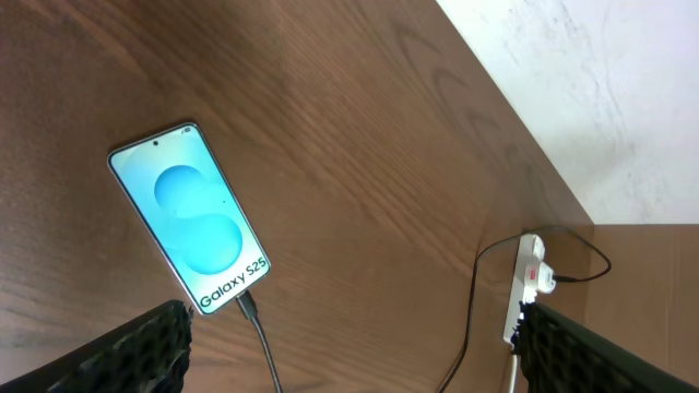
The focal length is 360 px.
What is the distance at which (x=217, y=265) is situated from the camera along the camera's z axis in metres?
0.286

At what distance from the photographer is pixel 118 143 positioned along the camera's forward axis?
25.4 centimetres

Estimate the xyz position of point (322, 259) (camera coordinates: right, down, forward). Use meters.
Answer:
(-0.031, 0.065, 0.372)

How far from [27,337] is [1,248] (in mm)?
58

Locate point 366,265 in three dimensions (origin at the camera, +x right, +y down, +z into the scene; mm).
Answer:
(16, 80, 413)

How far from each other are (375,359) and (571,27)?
0.528m

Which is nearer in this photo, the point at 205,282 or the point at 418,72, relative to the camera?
the point at 205,282

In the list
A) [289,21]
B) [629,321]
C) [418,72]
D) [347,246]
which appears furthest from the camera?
[629,321]

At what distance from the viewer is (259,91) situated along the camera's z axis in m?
0.329

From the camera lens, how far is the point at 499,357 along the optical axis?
624mm

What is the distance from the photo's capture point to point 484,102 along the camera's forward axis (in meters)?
0.609

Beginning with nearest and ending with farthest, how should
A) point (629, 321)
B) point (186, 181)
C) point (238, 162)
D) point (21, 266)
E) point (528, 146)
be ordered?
point (21, 266)
point (186, 181)
point (238, 162)
point (528, 146)
point (629, 321)

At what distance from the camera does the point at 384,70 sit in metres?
0.443

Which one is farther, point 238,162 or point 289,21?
point 289,21

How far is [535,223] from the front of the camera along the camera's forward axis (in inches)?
29.27

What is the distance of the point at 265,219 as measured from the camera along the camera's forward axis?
33.0 centimetres

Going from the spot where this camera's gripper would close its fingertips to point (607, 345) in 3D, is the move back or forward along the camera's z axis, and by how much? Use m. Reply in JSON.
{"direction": "back", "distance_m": 0.026}

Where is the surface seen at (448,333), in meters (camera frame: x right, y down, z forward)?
(0.141, 0.200, 0.519)

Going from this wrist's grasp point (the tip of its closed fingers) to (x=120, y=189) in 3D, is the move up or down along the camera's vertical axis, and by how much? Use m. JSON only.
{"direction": "up", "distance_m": 0.039}

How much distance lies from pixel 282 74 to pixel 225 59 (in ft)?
0.185

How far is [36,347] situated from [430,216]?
42.0 cm

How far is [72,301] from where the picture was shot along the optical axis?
23.5cm

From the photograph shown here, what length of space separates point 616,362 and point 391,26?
46.2 cm

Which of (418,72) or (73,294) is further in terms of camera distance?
(418,72)

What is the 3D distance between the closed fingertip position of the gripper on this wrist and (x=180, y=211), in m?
0.220

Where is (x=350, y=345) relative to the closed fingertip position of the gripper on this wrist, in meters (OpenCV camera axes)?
(-0.002, 0.132, 0.299)

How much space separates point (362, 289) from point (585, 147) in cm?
61.5
